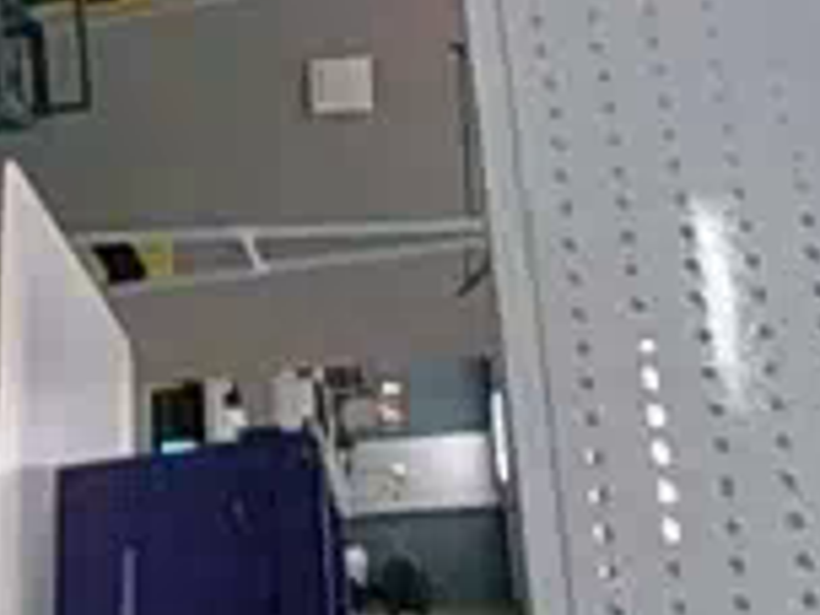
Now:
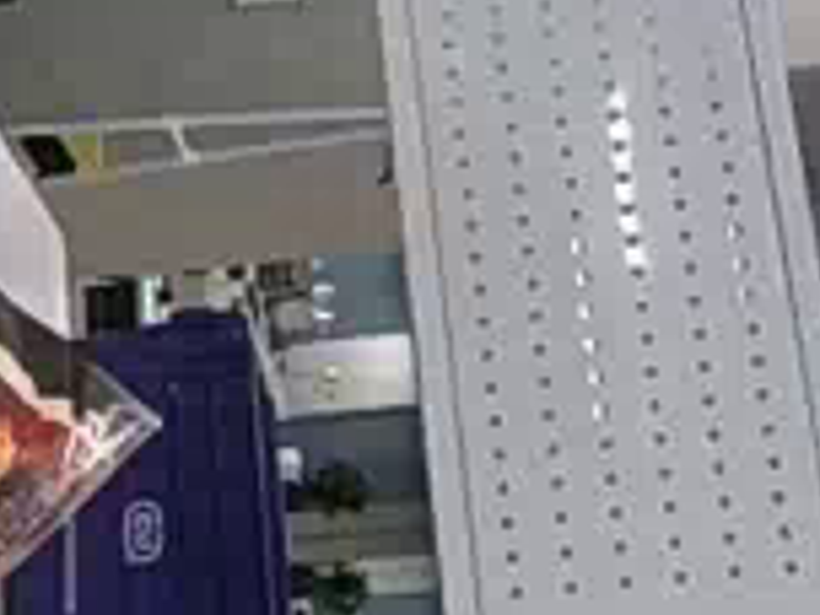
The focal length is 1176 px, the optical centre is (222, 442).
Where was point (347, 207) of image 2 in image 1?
[424, 316]
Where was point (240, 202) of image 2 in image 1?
[312, 308]
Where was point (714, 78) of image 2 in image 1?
out of view
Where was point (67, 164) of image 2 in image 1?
[137, 270]
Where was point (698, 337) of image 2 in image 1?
out of view
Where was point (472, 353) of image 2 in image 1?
[586, 530]
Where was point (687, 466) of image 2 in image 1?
out of view
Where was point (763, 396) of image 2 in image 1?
out of view
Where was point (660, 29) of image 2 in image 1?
[804, 160]
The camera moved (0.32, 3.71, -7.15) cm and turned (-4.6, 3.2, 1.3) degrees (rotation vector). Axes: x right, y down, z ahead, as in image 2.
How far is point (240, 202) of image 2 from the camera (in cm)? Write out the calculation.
In image 1: (312, 308)
Lens distortion: small
Without the rotation = (312, 308) rotated by (4.6, -3.2, -1.3) degrees = (243, 210)
Parallax in y = 210 − 202 = 8 px, too small to triangulate
Depth by eye ≈ 277.6 cm
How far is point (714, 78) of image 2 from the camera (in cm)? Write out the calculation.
In image 1: out of view, so can't triangulate
Depth by eye ≈ 58.0 cm
